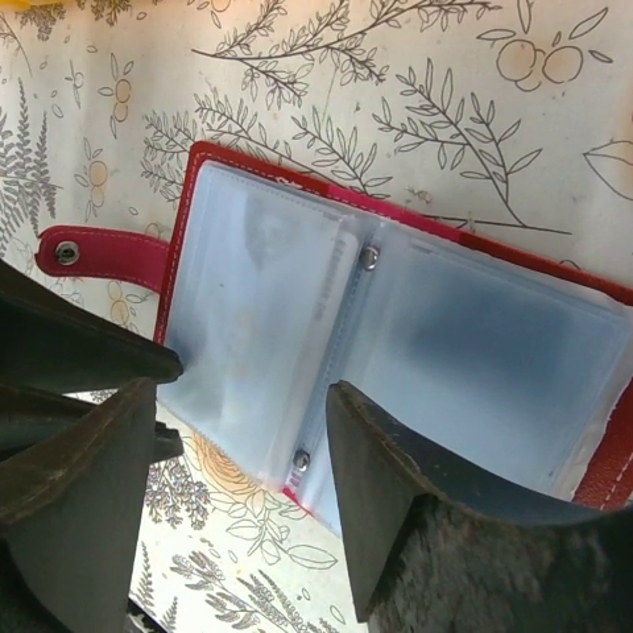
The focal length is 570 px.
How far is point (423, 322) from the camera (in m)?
0.152
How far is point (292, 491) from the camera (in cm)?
18.9
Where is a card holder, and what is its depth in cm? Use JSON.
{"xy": [538, 365], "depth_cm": 13.4}
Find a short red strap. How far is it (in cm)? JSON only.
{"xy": [103, 253], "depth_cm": 22.0}
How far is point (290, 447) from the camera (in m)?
0.184
